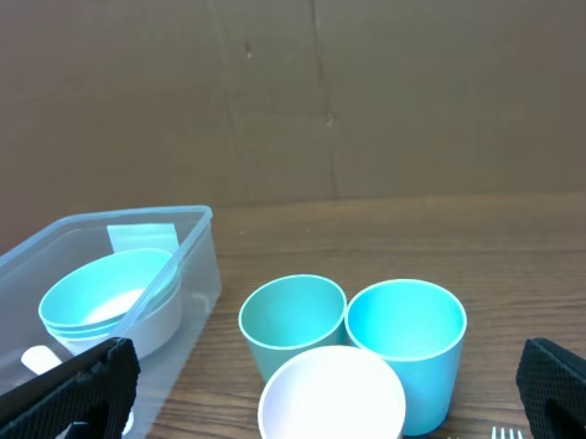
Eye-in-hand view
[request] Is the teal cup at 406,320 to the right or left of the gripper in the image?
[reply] right
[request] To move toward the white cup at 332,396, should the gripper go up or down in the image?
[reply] down
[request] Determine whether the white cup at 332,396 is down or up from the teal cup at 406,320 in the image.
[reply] down
